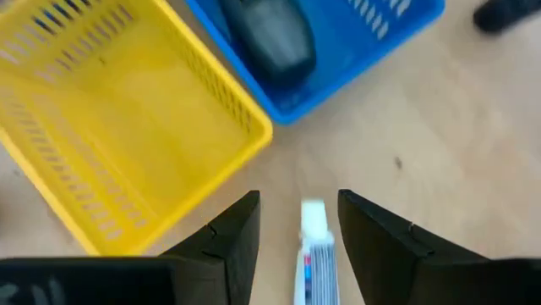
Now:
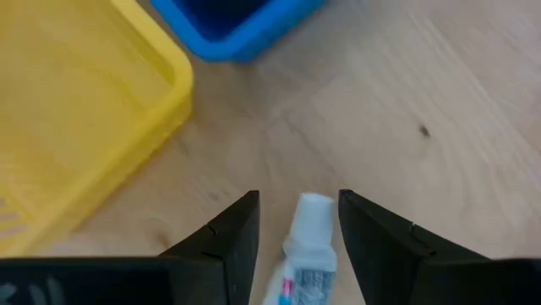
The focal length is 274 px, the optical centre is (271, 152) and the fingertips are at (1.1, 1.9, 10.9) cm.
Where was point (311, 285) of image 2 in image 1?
[321, 256]
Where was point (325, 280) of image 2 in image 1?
[330, 252]
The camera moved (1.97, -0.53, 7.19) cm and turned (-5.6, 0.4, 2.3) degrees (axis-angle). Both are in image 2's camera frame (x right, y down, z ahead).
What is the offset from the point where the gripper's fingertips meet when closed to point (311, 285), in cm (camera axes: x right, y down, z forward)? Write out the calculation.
Match in image 1: (321, 256)
Lens distortion: small
Corrected for the turn = (321, 256) rotated by (5.6, -0.4, -2.3) degrees = (321, 224)
Shift in y = 224 - 285 = -61 px
Pixels from centre = 224 - 152 = 72 px
Depth = (focal length * move down - pixels from centre * move ahead) / shift = (274 * (-0.53) - 72 * 7.19) / (-61) = (-145.22 - 517.68) / (-61) = -662.9 / (-61) = 10.9 cm
Right of the camera = (x - centre x) * depth / focal length = (311 - 271) * 10.9 / 274 = 1.6 cm
Down from the camera = (y - centre y) * depth / focal length = (285 - 152) * 10.9 / 274 = 5.3 cm
Offset = (right, down, depth) - fingertips = (1.6, 5.3, 10.9) - (1.1, 1.9, 10.9) = (0.5, 3.4, 0.0) cm
Would closing now pinch that exact spot? no
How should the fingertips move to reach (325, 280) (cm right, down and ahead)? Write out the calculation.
Match in image 1: (330, 252)
Lens distortion: small
Corrected for the turn = (330, 252) rotated by (5.6, -0.4, -2.3) degrees = (330, 220)
Shift in y = 220 - 280 = -60 px
Pixels from centre = 220 - 152 = 68 px
Depth = (focal length * move down - pixels from centre * move ahead) / shift = (274 * (-0.53) - 68 * 7.19) / (-60) = (-145.22 - 488.92) / (-60) = -634.14 / (-60) = 10.6 cm
Right of the camera = (x - centre x) * depth / focal length = (325 - 271) * 10.6 / 274 = 2.1 cm
Down from the camera = (y - centre y) * depth / focal length = (280 - 152) * 10.6 / 274 = 5.0 cm
Offset = (right, down, depth) - fingertips = (2.1, 5.0, 10.6) - (1.1, 1.9, 10.9) = (1.0, 3.1, -0.3) cm
Would closing now pinch that exact spot? no
